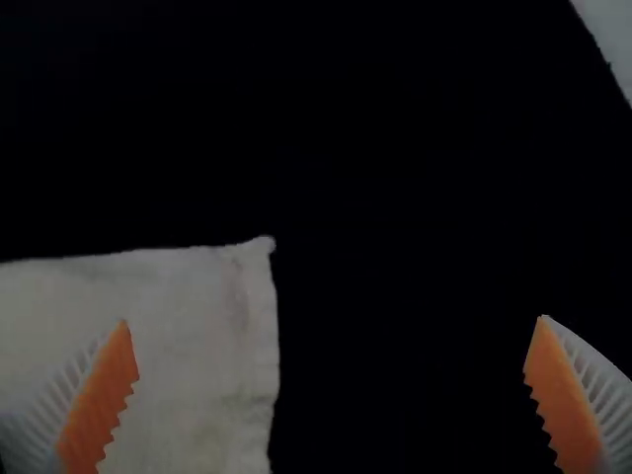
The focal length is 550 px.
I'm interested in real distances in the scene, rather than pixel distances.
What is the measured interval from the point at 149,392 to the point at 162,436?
0.024 metres

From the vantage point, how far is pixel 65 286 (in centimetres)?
28.6

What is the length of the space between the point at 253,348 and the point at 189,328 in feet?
0.119

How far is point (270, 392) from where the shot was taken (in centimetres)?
24.2

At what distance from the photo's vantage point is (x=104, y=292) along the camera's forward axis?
0.282 meters

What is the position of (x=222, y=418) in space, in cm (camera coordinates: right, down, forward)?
(-4.7, 7.9, 23.9)

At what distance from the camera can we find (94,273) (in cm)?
28.9

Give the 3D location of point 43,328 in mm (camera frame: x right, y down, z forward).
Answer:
(-162, 47, 276)

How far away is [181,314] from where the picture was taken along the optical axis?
0.881ft

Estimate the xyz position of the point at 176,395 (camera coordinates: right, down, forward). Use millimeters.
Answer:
(-71, 72, 248)

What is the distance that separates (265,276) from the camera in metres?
0.270

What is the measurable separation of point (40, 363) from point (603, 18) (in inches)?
18.26

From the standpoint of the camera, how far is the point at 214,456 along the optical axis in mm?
231

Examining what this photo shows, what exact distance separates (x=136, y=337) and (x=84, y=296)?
45 mm

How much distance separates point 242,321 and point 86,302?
9.6 cm

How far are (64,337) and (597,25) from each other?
0.427 metres

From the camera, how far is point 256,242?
281 mm

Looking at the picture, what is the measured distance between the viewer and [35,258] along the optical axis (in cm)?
30.5
